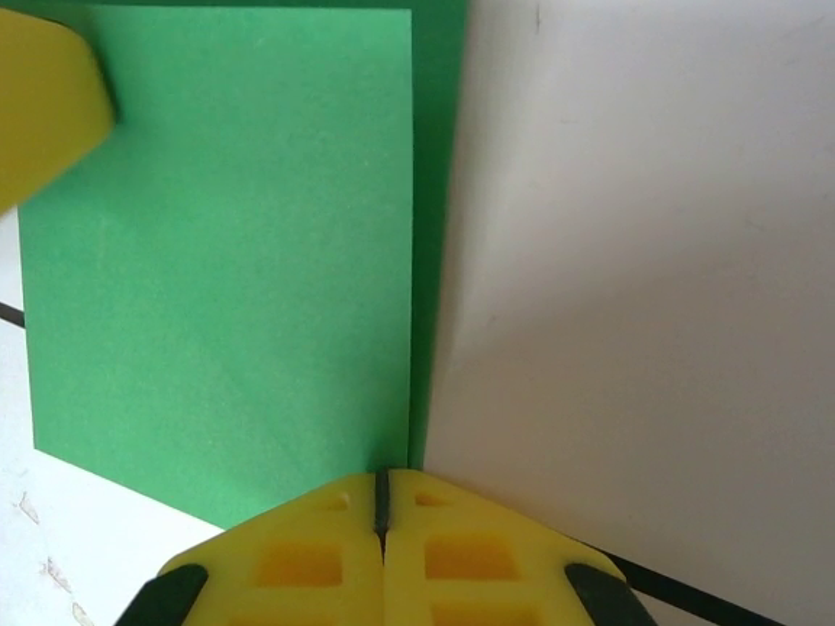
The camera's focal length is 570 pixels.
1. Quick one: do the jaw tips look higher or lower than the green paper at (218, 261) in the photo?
Lower.
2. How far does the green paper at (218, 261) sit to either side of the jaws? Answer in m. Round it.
0.03 m to the left.
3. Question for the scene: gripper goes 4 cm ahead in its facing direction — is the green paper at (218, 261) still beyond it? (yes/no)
No.
